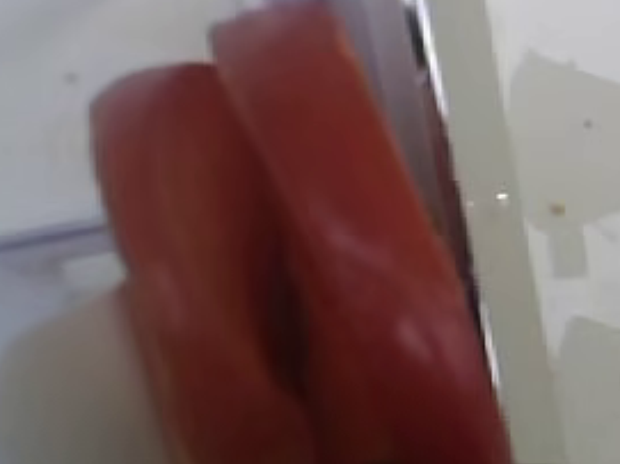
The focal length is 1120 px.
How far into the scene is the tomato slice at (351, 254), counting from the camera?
102 millimetres
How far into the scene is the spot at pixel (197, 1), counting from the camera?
158 millimetres
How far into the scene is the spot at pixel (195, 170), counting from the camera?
111 millimetres
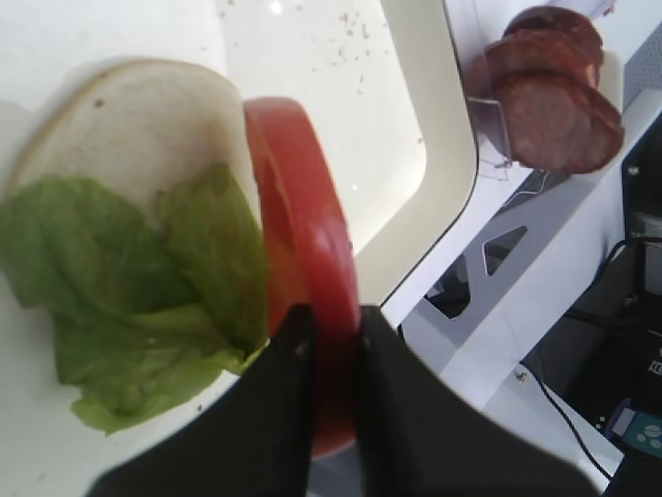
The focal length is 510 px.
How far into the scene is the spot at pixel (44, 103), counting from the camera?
140 millimetres
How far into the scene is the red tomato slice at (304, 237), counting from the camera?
103 millimetres
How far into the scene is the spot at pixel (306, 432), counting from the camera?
95 millimetres
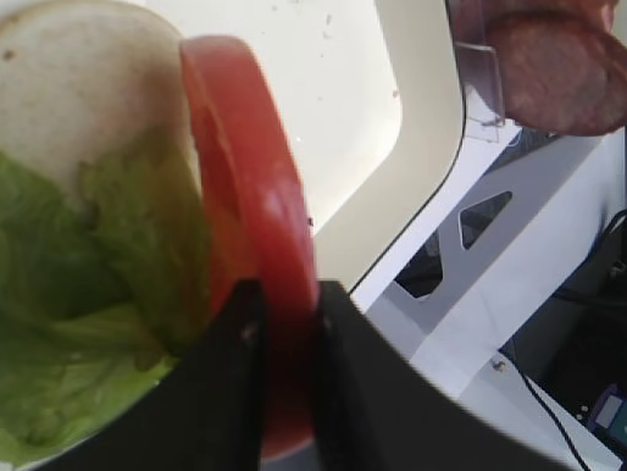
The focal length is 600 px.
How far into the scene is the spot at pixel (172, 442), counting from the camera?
66 millimetres
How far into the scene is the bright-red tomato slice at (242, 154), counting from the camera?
103 millimetres
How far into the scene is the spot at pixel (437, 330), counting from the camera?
511 millimetres
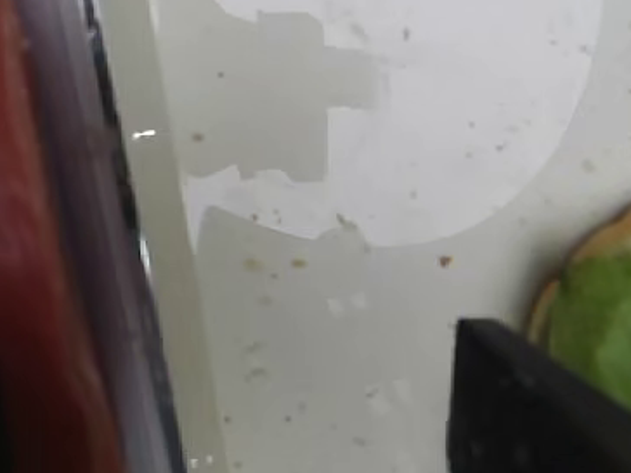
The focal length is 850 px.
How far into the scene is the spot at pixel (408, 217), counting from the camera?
180 millimetres
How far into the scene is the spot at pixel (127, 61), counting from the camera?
156 millimetres
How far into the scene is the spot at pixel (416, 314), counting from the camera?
190 millimetres
